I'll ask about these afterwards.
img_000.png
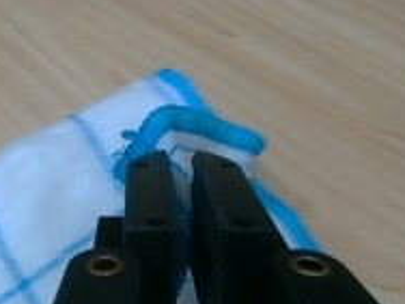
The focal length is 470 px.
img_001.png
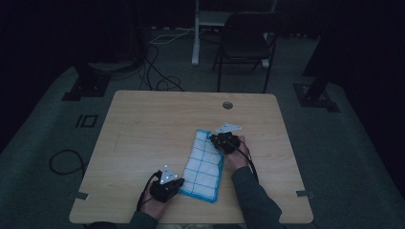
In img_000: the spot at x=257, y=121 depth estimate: 200 mm.
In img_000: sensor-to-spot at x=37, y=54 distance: 205 mm.
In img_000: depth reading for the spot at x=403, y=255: 174 mm.
